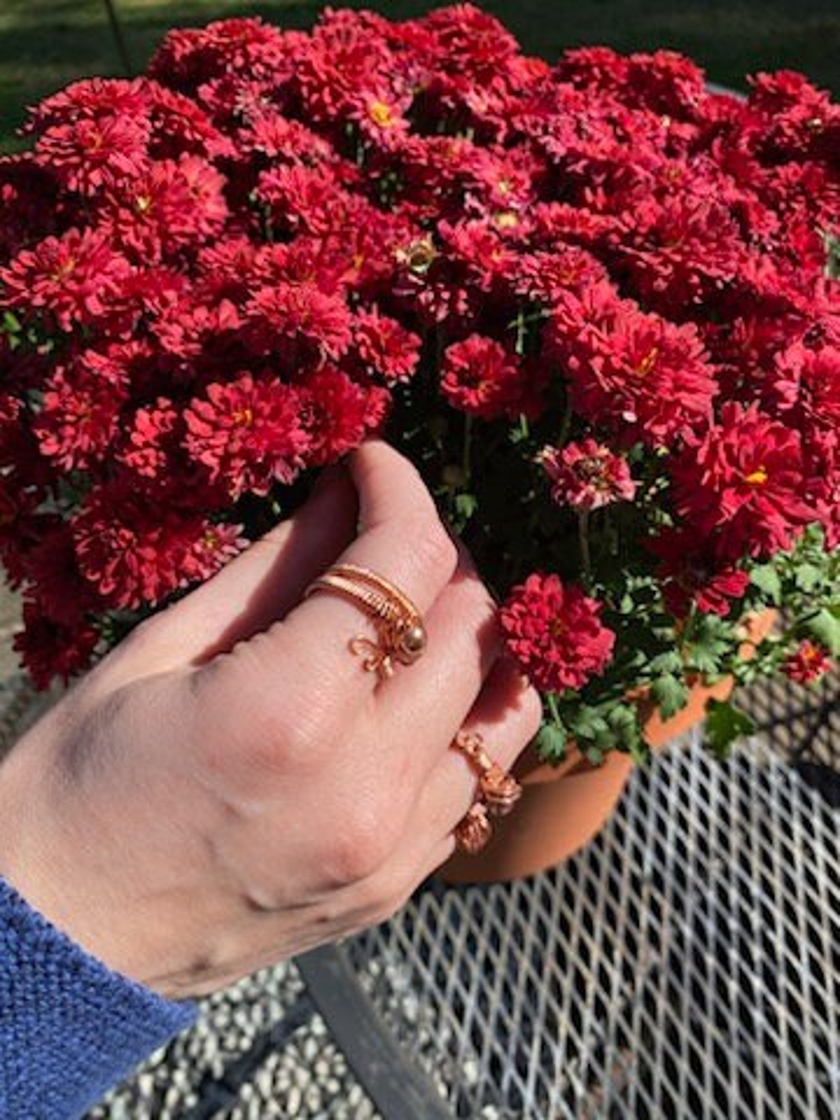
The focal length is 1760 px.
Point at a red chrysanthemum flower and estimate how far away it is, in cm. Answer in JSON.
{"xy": [145, 544], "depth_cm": 44.3}
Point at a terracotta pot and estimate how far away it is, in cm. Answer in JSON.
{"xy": [577, 792], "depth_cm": 59.3}
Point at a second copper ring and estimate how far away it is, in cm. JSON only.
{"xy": [488, 775], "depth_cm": 43.8}
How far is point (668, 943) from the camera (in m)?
0.602
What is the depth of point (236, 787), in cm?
38.2
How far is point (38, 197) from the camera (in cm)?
51.7
